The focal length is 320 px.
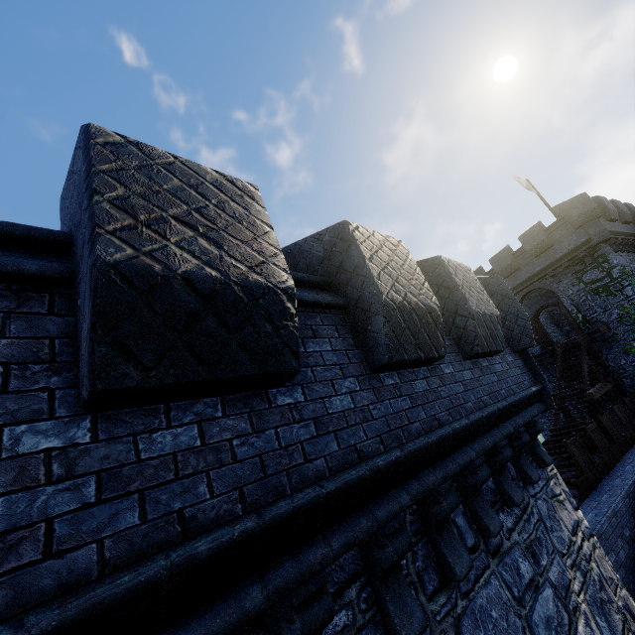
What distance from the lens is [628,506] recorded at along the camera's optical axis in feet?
32.8

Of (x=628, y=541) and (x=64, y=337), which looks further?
(x=628, y=541)

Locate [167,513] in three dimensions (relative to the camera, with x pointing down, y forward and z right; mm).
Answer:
(1052, 1704, -807)

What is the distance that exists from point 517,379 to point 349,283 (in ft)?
15.6

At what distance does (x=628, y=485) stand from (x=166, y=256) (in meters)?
15.5

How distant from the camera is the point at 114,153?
208 cm

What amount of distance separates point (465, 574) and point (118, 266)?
4147 millimetres

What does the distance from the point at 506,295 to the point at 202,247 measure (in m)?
7.59

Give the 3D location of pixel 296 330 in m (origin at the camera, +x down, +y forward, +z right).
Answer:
(0.10, 2.48, -0.17)

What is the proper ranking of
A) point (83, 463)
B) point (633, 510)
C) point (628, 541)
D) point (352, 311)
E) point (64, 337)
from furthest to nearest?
point (633, 510), point (628, 541), point (352, 311), point (64, 337), point (83, 463)

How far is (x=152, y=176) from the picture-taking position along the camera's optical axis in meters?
2.18

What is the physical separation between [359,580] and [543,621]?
10.0ft

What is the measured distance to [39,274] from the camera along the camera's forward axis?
1.83 meters

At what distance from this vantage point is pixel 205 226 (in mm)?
2256

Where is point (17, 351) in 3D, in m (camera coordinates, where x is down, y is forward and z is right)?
(0.18, 1.66, -1.57)

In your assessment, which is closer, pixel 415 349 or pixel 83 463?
pixel 83 463

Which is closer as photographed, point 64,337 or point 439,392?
point 64,337

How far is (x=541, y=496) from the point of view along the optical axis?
5.48 meters

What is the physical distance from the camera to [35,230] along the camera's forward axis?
2043mm

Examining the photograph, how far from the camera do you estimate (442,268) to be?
5.51m

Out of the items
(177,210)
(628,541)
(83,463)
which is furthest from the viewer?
(628,541)

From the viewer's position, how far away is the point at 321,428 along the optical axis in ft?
8.70

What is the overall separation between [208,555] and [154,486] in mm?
463
